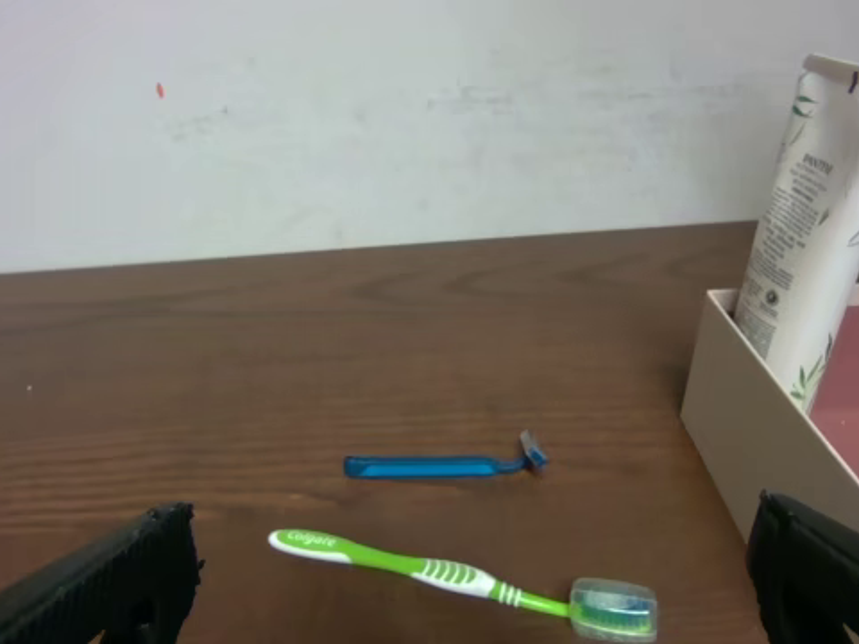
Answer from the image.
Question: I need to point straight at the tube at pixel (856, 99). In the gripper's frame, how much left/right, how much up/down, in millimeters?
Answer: Right 162 millimeters, up 51 millimeters.

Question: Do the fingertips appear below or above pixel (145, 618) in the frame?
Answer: Above.

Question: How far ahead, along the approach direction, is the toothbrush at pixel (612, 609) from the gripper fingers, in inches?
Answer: 3.8 inches.

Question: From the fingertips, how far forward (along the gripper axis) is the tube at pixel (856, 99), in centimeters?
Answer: 18.0 centimeters.

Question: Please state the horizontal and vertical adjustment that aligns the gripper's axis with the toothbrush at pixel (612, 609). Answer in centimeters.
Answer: Right 6.6 centimeters, down 14.6 centimeters.

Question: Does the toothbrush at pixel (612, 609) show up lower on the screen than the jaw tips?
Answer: Yes.

